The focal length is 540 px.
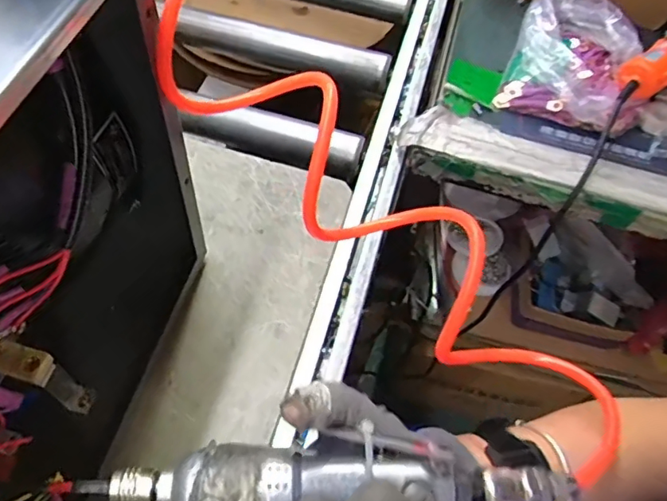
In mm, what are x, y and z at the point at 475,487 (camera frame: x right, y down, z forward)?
(73, 122, 283)

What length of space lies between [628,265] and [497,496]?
71.7 cm

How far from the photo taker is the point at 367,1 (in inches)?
32.20

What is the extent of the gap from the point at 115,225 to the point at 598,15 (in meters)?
0.59

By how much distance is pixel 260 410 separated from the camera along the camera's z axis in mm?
436

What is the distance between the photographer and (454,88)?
0.61 m

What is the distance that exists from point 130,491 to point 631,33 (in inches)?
26.97

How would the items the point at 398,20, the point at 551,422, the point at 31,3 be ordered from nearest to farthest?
the point at 31,3 < the point at 551,422 < the point at 398,20

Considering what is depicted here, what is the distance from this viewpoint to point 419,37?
0.72 meters

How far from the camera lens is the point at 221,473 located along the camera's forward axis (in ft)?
0.87

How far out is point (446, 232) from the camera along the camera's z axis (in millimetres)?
972

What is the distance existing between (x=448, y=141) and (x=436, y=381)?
57.6cm

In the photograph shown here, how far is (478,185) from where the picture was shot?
596 mm

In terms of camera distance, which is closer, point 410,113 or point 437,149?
point 437,149

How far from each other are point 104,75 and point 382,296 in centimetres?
58.8

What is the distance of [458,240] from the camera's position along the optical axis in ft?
3.18

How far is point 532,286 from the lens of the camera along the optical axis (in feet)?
2.87

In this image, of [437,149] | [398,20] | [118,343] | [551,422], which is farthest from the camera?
[398,20]

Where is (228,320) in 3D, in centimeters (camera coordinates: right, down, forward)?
(-9.4, 6.2, 47.5)

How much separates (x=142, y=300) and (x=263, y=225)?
140 mm

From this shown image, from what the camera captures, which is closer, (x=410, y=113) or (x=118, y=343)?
(x=118, y=343)

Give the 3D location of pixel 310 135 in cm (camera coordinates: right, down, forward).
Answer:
(-2.7, -13.2, 61.2)

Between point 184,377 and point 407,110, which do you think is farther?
point 407,110
